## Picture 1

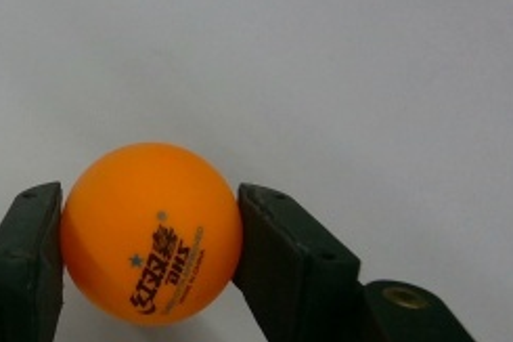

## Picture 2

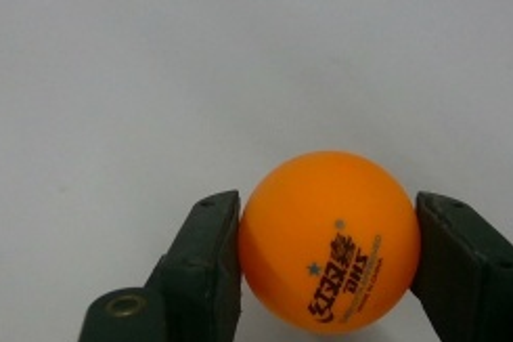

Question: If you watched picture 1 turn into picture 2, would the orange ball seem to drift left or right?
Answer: right

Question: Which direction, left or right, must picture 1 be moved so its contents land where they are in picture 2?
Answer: right

